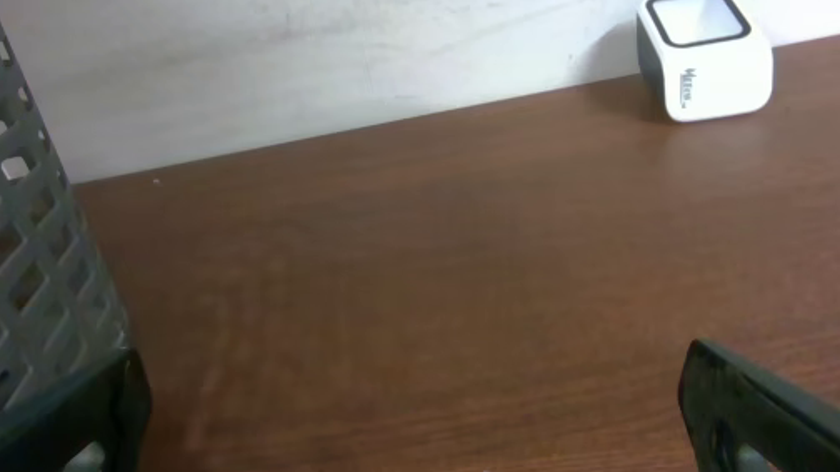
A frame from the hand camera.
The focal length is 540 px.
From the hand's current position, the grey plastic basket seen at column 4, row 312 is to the left.
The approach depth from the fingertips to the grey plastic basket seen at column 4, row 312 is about 11.1 centimetres.
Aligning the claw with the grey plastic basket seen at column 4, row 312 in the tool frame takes 17.8 centimetres left and 8.0 centimetres down.
